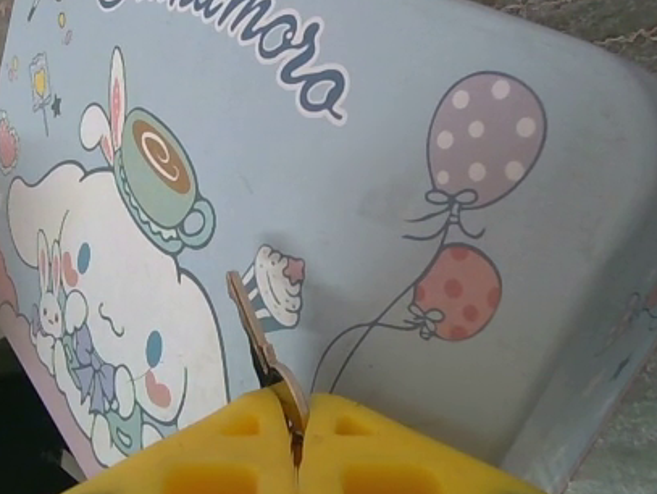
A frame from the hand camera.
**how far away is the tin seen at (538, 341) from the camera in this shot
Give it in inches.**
About 3.0 in from the camera.

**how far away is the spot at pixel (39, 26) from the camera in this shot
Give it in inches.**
About 6.4 in from the camera.

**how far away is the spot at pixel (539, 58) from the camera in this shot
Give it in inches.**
About 2.8 in from the camera.

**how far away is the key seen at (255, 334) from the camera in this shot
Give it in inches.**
About 4.1 in from the camera.

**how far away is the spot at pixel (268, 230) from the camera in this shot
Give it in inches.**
About 4.1 in from the camera.

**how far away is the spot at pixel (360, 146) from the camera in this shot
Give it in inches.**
About 3.6 in from the camera.

